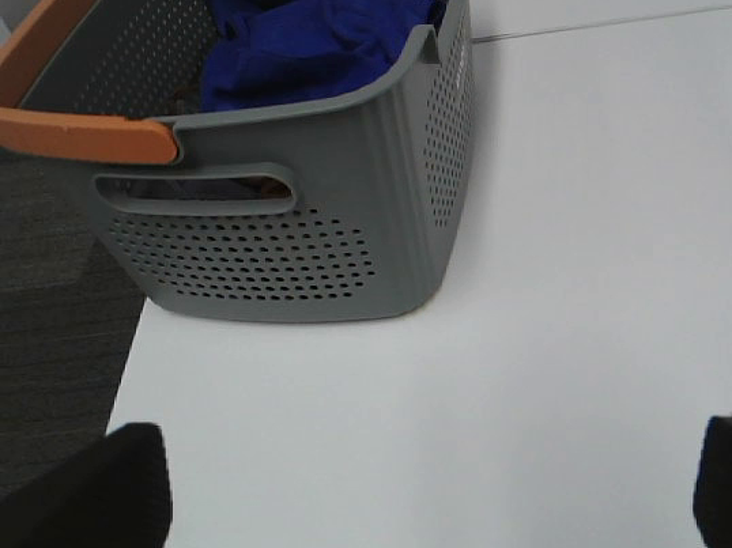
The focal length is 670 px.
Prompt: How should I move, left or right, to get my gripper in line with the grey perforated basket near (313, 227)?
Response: left

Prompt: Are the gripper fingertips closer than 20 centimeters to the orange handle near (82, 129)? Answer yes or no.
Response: No

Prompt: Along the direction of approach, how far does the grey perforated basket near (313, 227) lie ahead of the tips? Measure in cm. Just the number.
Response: 28.8

